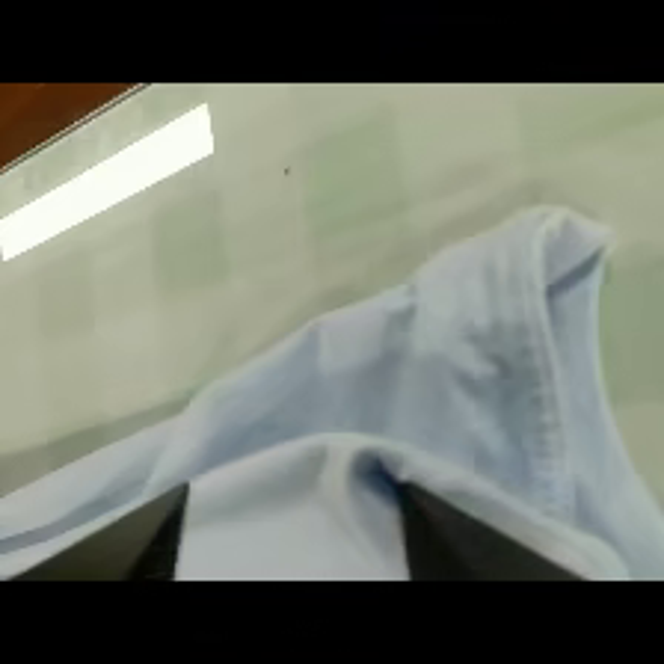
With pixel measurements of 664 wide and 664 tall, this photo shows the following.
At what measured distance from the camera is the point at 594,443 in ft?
0.637

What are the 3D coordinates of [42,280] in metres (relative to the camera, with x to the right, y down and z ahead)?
(-0.120, -0.044, 0.332)

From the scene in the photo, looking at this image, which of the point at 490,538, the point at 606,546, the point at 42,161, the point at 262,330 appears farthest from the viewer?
the point at 42,161

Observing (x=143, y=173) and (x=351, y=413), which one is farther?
(x=143, y=173)

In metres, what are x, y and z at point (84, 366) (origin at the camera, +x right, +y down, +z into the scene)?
(-0.094, -0.002, 0.313)

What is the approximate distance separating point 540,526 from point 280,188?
152 millimetres

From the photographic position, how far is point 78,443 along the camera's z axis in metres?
0.313

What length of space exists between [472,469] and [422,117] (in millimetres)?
120

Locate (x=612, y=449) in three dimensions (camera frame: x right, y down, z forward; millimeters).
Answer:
(92, 22, 193)

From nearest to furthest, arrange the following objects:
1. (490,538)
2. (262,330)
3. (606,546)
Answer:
(490,538)
(606,546)
(262,330)

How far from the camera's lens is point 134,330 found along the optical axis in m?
0.298

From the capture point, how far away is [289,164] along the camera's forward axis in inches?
10.22

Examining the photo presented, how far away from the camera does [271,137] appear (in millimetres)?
265

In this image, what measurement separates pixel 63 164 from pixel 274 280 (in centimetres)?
13.8

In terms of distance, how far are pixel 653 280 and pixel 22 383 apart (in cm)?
27.7

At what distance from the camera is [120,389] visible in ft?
0.986

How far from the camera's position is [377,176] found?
0.239 meters

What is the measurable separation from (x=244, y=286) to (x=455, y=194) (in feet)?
0.289

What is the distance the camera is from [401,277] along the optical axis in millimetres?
232

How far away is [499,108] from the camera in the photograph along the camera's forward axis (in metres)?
0.218

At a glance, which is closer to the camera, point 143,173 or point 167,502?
point 167,502

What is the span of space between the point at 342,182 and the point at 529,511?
0.130 meters

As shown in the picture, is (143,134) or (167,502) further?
(143,134)
